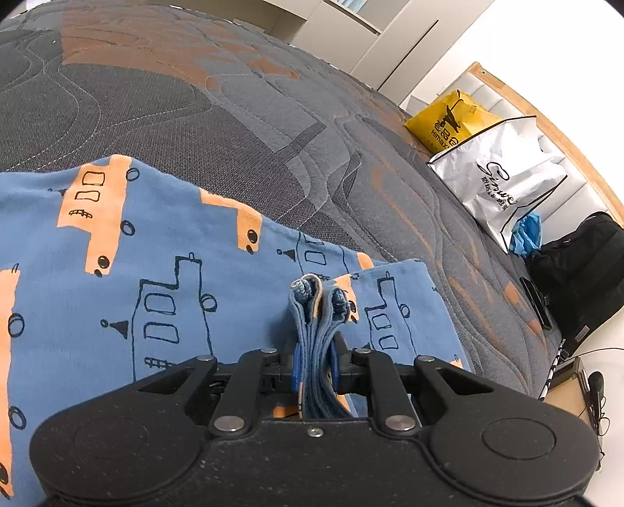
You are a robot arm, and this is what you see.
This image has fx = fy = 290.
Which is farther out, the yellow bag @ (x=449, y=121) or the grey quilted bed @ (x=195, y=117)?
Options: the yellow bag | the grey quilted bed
the yellow bag
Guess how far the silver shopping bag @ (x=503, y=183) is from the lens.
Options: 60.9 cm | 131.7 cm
60.9 cm
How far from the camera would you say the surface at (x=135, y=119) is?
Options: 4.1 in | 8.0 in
8.0 in
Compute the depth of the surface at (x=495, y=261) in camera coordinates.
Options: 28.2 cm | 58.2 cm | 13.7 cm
58.2 cm
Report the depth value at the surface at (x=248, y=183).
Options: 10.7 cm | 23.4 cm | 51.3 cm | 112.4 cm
23.4 cm
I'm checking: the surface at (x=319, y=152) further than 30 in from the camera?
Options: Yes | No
No
